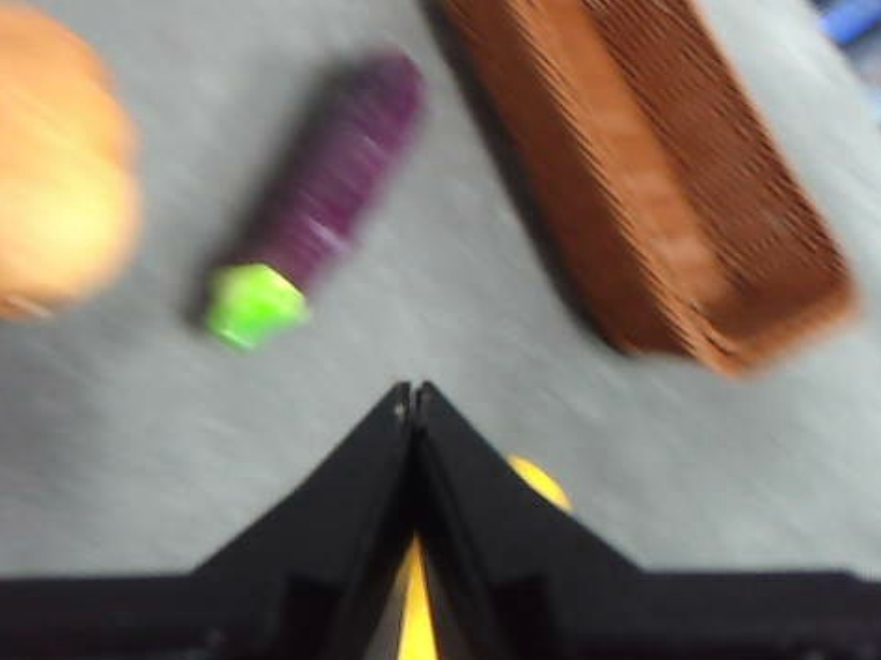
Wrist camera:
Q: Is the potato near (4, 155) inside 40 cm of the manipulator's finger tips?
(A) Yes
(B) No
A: (A) Yes
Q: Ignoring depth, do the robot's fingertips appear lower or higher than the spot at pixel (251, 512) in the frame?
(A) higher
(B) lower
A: (A) higher
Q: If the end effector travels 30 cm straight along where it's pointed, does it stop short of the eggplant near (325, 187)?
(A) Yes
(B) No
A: (B) No
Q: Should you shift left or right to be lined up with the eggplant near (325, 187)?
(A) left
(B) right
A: (A) left
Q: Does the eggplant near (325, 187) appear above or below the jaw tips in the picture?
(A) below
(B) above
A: (B) above
